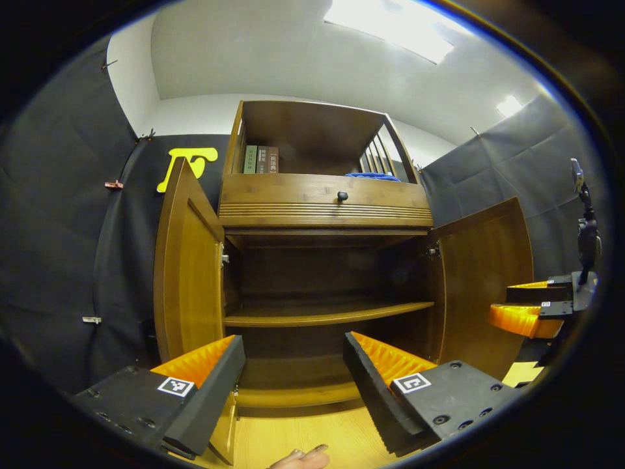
Need to know the nearer one: pixel x=267, y=382 or pixel x=142, y=154. Format: JSON
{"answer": "pixel x=267, y=382"}
am i right that pixel x=390, y=310 is further from camera than pixel x=145, y=296
Format: JSON
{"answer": false}
For this image, determine the depth of pixel x=338, y=191. In inches, please. Format: JSON
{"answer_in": 19.8}
Estimate the camera's range to pixel x=400, y=307. In inches, please. Format: JSON
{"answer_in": 18.9}
